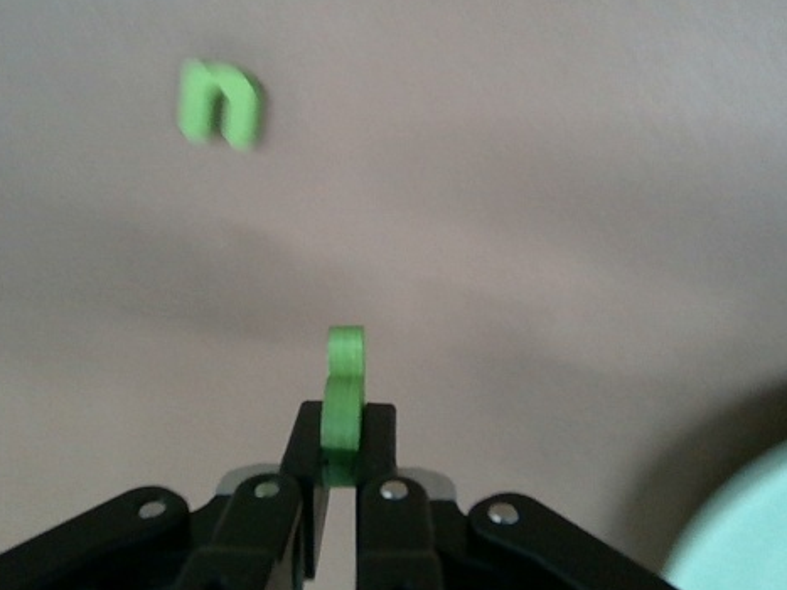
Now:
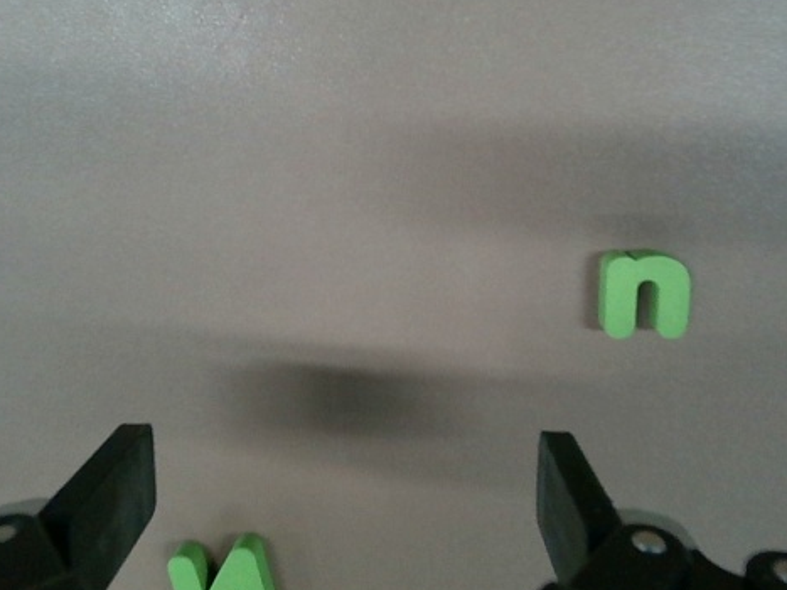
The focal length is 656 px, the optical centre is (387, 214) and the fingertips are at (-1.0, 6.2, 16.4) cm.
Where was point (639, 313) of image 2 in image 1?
[212, 121]
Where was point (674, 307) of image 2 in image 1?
[239, 117]
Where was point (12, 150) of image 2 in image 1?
out of view
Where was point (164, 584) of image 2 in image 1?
out of view
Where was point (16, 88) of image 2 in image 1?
out of view
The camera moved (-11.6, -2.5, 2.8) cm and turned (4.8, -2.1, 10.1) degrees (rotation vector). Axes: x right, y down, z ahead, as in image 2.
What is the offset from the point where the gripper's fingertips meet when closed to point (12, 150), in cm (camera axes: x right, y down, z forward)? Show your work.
In image 1: out of view, so can't triangulate
Depth by eye ~ 19.4 cm
Right of the camera = (x - centre x) * depth / focal length = (12 - 387) * 19.4 / 656 = -11.1 cm
Down from the camera = (y - centre y) * depth / focal length = (150 - 214) * 19.4 / 656 = -1.9 cm
Offset = (right, down, depth) - fingertips = (-11.1, -1.9, 19.4) - (-1.0, 6.2, 16.4) = (-10.1, -8.1, 3.0) cm
If I closed now, would that point be between the fingertips? no
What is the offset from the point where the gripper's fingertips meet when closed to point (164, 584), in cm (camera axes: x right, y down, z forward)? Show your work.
In image 1: out of view, so can't triangulate
Depth by eye ~ 22.0 cm
Right of the camera ~ -7.6 cm
Down from the camera ~ 12.6 cm
Offset = (right, down, depth) - fingertips = (-7.6, 12.6, 22.0) - (-1.0, 6.2, 16.4) = (-6.6, 6.4, 5.6) cm
If I closed now, would that point be between the fingertips? no
